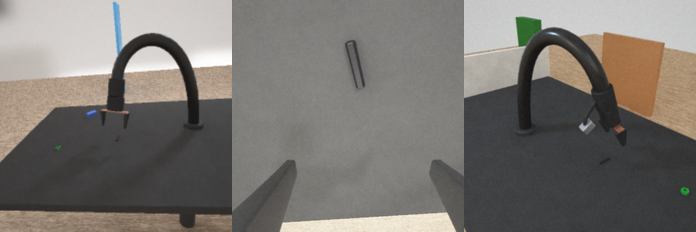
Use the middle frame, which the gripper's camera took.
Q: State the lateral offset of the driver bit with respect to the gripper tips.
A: 0.4 cm left
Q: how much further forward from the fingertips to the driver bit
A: 5.7 cm
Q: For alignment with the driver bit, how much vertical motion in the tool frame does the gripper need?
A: 6.5 cm up
